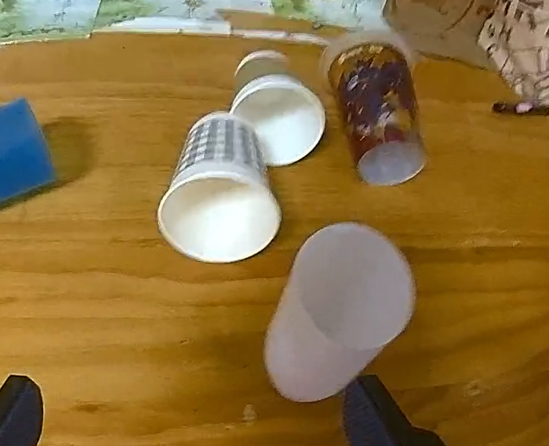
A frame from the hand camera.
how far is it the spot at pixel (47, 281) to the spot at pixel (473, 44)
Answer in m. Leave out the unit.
0.628
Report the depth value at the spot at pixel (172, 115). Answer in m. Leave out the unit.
0.397
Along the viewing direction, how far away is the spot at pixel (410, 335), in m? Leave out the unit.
0.307
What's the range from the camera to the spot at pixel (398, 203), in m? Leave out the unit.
0.382
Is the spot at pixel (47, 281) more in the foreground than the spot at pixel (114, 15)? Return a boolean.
True
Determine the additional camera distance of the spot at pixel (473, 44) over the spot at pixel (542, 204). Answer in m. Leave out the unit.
0.192
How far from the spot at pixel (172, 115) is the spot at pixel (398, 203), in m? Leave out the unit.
0.199
